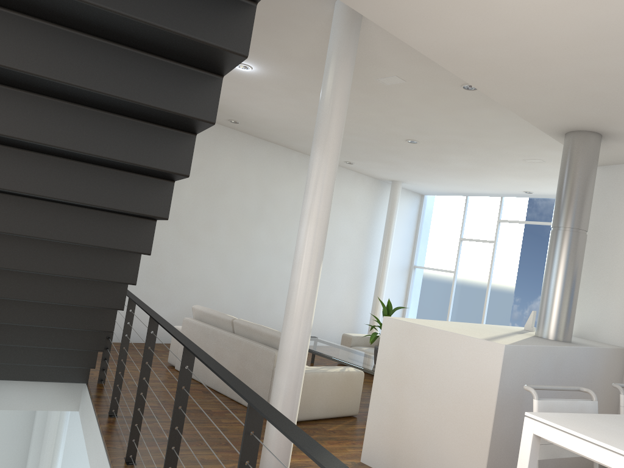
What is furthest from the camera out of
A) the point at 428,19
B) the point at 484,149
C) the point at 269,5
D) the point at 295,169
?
the point at 295,169

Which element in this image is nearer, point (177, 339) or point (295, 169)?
point (177, 339)

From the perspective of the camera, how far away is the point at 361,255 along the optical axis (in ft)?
25.0

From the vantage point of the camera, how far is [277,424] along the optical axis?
1217 mm

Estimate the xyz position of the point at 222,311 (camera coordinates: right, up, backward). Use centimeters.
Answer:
(-102, -72, -611)

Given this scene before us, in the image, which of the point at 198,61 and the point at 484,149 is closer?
the point at 198,61

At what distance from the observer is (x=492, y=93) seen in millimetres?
3081

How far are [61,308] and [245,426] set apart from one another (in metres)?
2.04

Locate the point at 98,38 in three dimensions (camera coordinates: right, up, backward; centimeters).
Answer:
(-66, 64, -166)

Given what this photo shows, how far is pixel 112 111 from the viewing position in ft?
6.25

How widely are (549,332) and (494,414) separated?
1.11 meters

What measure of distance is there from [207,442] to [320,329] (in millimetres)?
4243

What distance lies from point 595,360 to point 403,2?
99.7 inches

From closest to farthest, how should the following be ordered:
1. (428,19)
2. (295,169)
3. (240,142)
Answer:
(428,19) → (240,142) → (295,169)

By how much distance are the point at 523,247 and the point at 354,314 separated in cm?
245

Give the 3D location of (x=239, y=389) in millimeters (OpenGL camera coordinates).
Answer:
(-196, -385, -1469)

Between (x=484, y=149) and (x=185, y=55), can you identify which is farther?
(x=484, y=149)

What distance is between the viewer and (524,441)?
1669 millimetres

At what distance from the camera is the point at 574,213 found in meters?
3.44

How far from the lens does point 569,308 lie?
11.2 feet

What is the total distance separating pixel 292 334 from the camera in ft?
8.63

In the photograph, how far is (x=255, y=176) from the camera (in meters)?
6.25

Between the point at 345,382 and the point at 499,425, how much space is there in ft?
4.80
